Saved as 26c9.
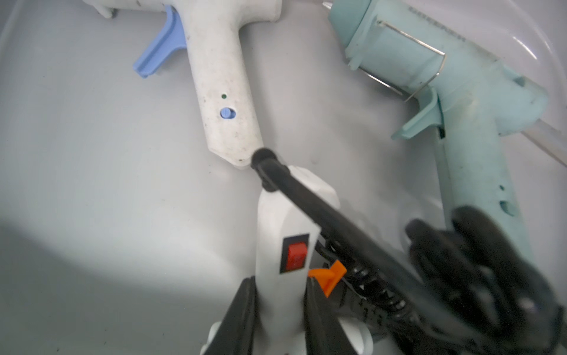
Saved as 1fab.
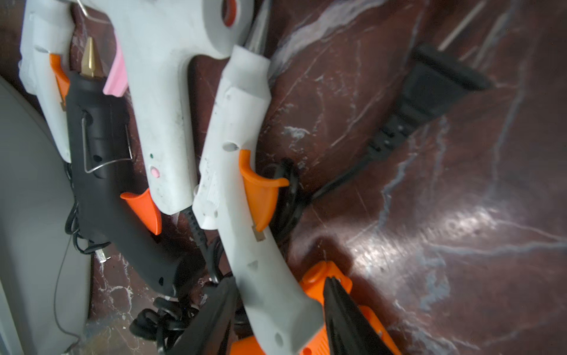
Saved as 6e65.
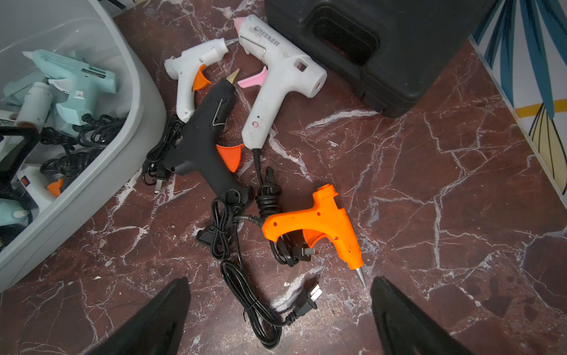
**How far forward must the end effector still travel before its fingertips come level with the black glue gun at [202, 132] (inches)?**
8.4

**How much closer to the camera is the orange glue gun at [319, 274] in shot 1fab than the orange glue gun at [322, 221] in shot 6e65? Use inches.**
5.2

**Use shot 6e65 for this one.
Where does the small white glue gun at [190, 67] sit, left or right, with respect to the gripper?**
left

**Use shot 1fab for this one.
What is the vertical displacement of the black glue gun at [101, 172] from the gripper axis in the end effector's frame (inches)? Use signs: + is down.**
-0.6

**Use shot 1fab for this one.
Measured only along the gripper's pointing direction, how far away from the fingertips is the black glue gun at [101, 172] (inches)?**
3.3

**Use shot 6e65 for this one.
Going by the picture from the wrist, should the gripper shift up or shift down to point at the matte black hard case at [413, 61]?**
up

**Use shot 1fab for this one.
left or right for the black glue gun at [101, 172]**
left

